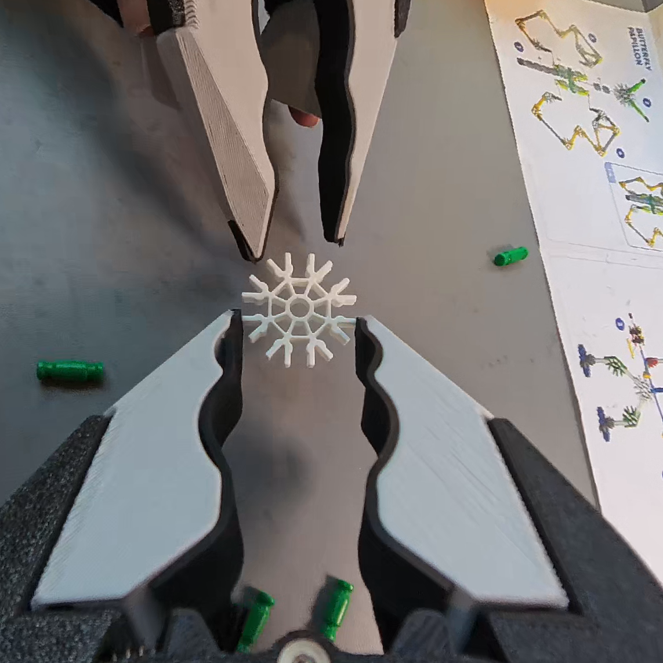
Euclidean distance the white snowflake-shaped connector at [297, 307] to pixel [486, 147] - 16 cm.
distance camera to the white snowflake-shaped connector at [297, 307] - 16 cm.
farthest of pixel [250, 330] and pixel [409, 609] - Pixel [250, 330].
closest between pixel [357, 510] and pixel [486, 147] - Pixel [357, 510].
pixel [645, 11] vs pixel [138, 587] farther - Pixel [645, 11].
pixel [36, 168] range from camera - 15 cm.
